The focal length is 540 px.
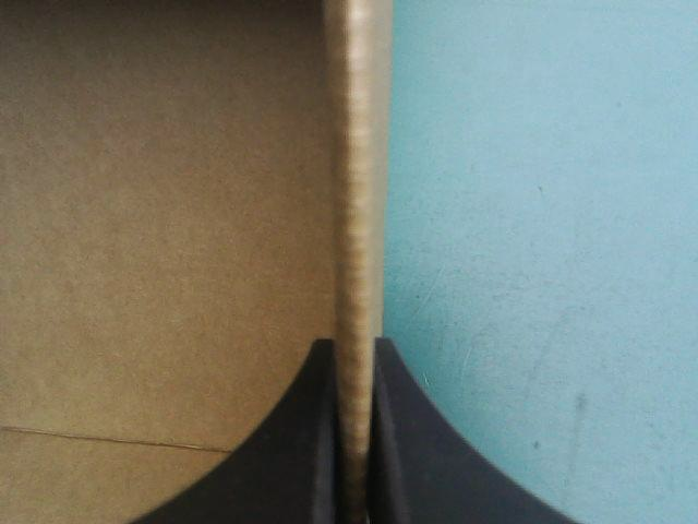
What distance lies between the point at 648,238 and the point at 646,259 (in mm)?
15

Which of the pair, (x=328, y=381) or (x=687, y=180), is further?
(x=687, y=180)

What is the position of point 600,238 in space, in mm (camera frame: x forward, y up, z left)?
(366, -1, -170)

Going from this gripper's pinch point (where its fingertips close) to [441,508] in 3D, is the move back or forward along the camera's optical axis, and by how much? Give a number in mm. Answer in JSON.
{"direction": "back", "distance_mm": 60}

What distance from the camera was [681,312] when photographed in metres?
0.34

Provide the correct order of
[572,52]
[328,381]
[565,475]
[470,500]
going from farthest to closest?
[572,52], [565,475], [328,381], [470,500]

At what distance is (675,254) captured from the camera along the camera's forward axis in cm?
35.3

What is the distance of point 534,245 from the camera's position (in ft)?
1.23

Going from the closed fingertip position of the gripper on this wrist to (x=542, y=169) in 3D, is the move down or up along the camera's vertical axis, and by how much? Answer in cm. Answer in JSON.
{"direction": "up", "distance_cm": 8.0}

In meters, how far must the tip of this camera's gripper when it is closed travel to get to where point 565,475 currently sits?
0.26

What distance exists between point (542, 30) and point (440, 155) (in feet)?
0.43

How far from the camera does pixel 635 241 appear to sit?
1.183 feet

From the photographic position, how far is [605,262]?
360mm

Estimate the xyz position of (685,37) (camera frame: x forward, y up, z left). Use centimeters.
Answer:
(40.3, 14.7, -25.0)

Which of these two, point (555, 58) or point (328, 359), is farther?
point (555, 58)

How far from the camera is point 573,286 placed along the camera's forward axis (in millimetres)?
359

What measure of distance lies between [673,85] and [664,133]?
40mm

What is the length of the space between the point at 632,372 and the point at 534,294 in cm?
7.3

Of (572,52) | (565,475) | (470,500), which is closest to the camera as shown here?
(470,500)

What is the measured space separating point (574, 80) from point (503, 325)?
0.20 meters

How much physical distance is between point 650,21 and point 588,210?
16.3 cm

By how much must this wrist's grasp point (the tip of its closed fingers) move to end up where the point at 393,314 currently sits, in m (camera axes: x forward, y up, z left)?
(0.255, -0.023, -0.030)

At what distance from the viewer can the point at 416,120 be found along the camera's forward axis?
0.42 meters

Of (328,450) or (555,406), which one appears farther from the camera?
(555,406)

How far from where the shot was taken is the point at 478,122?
413 millimetres

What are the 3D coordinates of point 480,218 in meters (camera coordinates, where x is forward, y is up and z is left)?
(0.387, 0.013, -0.095)

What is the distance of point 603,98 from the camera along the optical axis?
1.309ft
